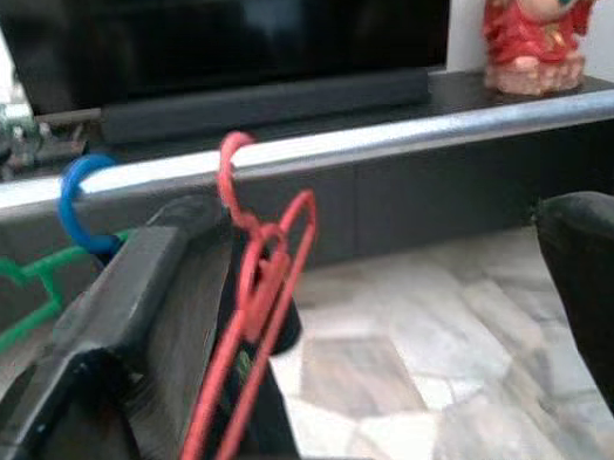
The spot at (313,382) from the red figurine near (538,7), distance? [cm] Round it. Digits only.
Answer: 104
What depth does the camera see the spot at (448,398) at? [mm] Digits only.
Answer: 1093
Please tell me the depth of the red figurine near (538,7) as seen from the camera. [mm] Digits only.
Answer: 1089
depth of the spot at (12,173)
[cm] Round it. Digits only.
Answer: 102
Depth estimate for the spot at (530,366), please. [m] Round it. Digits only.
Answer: 1.15
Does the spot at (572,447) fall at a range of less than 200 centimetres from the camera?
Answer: yes
